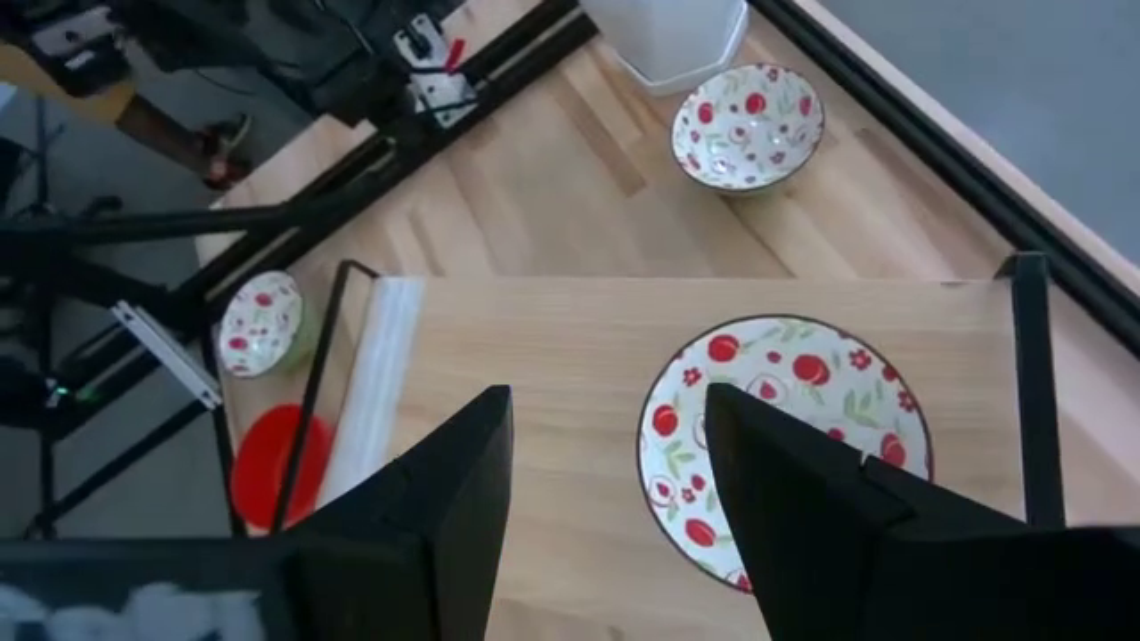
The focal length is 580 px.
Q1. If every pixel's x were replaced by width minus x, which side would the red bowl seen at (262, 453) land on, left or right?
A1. right

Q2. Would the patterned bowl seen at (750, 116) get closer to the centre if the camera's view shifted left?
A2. no

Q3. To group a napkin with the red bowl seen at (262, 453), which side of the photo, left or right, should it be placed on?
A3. left

